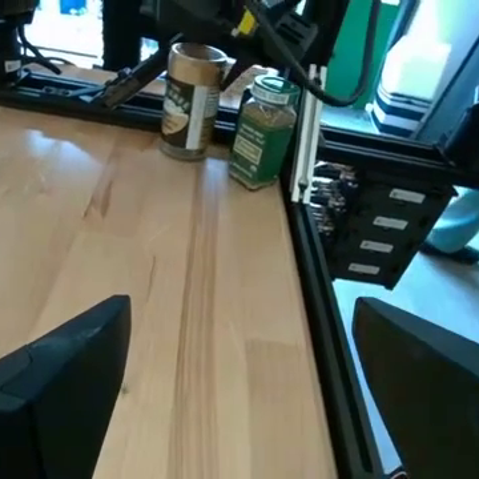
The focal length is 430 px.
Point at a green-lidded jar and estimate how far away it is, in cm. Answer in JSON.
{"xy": [264, 128], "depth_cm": 41.8}
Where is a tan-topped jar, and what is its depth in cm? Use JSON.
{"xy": [194, 99], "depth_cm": 43.3}
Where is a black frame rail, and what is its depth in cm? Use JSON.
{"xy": [318, 268], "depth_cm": 37.4}
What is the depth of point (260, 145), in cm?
42.7
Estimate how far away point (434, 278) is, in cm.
172.2
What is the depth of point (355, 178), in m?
0.554
